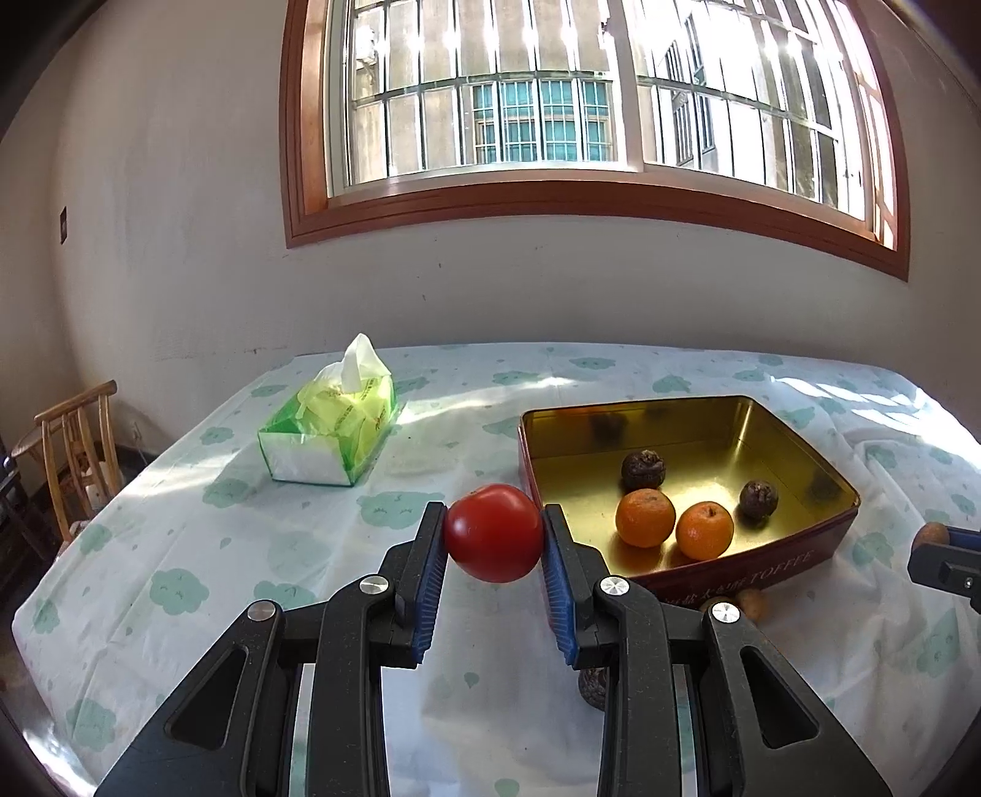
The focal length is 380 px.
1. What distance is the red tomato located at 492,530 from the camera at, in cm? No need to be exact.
10 cm
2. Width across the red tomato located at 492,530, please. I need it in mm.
29 mm
